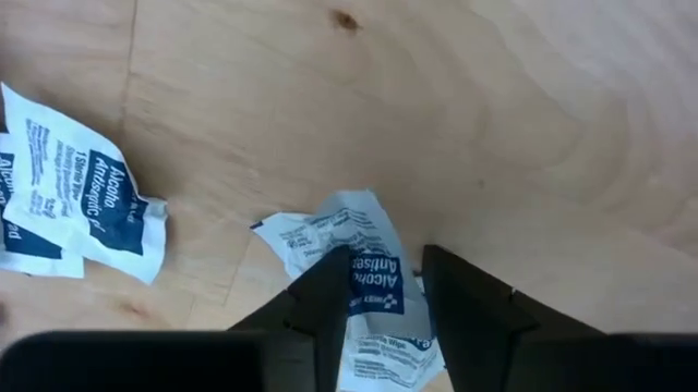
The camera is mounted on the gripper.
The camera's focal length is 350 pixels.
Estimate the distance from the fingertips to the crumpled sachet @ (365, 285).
Roughly 0.010 m
